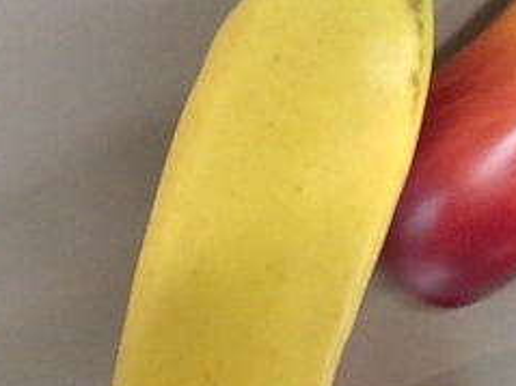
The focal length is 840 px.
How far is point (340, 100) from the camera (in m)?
0.115
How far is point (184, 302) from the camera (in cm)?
12.0
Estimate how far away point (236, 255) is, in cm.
11.8
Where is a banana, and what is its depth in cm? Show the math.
Location: (294, 141)
Opposite edges: (131, 286), (345, 340)
Apparent span = sqrt((345 - 131)^2 + (340 - 286)^2) = 221 px
Physical span ≈ 3.3 cm
Distance = focal length * physical span / apparent span = 840 * 3.3 / 221 = 12.5 cm
